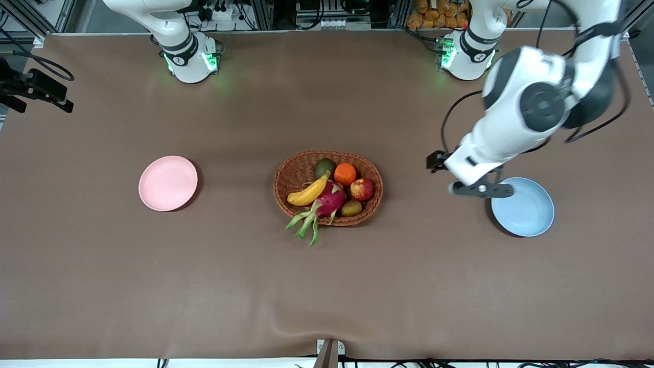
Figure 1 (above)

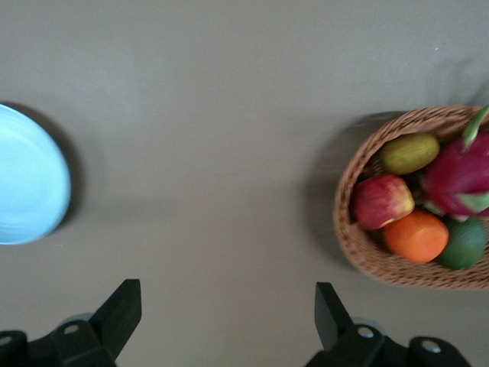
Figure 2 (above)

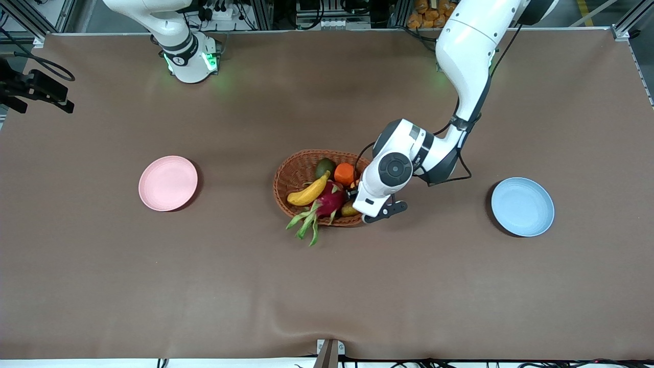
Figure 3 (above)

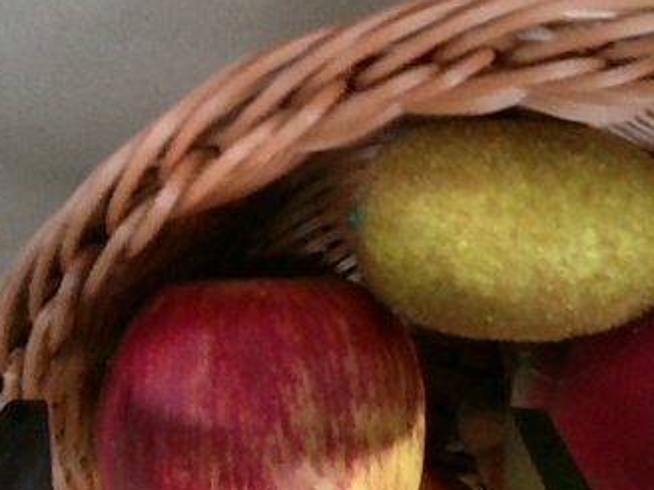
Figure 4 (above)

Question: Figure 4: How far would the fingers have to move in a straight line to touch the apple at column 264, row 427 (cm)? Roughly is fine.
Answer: 3

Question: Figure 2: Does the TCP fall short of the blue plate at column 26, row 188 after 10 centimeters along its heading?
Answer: Yep.

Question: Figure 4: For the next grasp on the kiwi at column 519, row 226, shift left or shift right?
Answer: right

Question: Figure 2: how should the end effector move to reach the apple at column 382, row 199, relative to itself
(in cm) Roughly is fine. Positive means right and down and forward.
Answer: (17, -3, 19)

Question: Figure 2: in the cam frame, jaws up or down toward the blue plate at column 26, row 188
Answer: up

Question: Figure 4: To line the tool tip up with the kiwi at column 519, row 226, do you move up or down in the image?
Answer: up

